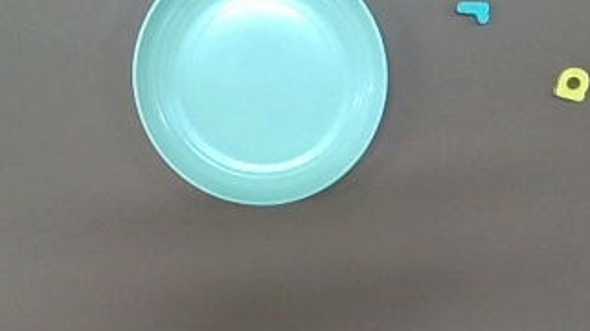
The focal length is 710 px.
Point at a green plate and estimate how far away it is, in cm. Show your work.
Position in the image: (260, 72)
Endpoints: (147, 132), (372, 19)
Span in the image = √((372 - 147)² + (132 - 19)²) = 252 px
Real span ≈ 19.6 cm
Depth = focal length × real span / span in the image = 710 × 19.6 / 252 = 55.2 cm
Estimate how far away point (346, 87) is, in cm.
56.8
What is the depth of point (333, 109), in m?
0.574
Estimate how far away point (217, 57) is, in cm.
56.4
